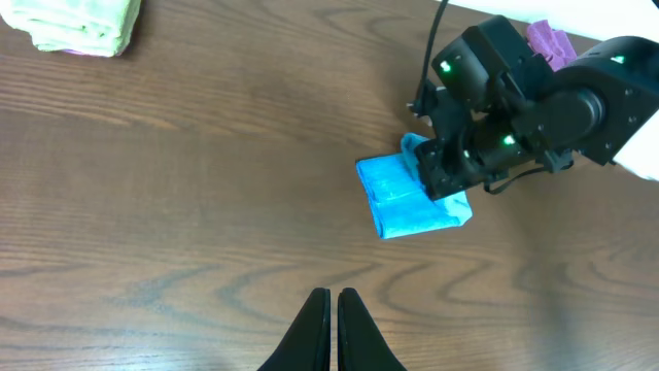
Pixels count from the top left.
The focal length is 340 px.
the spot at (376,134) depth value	54.2 cm
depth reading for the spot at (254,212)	45.0 cm
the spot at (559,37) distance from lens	70.6 cm
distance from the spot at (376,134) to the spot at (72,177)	41.8 cm
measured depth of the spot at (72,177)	40.2 cm
